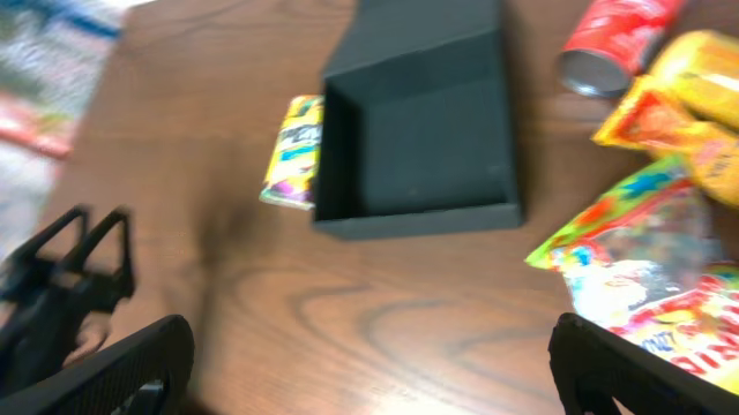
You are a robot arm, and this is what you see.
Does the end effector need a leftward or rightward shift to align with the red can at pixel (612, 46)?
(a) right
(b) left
a

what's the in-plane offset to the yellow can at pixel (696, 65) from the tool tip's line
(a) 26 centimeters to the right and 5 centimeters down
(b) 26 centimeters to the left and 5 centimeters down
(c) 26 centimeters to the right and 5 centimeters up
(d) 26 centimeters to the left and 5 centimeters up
c

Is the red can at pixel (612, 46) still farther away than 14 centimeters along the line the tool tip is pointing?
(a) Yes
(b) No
a

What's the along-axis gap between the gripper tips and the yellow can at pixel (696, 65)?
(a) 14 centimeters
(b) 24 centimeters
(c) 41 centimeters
b

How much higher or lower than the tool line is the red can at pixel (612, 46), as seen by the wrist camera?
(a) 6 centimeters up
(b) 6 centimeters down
a

